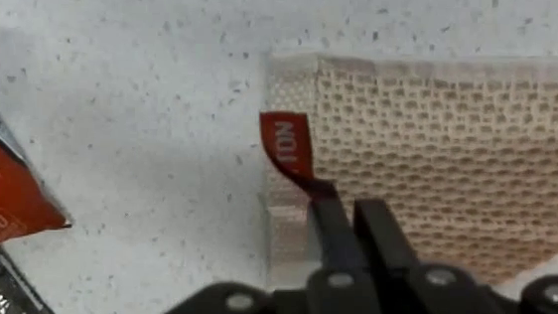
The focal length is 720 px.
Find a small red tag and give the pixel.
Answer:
(287,144)

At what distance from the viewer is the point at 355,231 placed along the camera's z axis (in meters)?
0.160

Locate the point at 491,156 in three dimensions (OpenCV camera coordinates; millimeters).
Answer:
(72, 0, 253)

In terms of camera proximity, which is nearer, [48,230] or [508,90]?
[508,90]

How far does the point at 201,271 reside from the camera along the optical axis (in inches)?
11.72

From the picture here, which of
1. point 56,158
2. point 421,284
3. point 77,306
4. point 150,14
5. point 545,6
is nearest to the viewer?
point 421,284

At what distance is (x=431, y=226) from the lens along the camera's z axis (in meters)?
0.265

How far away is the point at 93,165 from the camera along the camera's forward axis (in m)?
0.288

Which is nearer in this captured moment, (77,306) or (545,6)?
(545,6)

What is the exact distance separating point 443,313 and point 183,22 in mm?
171

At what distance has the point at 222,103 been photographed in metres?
0.267

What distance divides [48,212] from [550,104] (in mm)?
191

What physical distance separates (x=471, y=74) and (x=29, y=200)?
17.2cm

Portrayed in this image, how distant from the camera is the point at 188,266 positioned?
29.8 centimetres

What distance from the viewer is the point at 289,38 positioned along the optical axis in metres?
0.253

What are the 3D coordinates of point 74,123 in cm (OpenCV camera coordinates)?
(-8.1, -1.3, 28.3)

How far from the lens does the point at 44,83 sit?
278mm
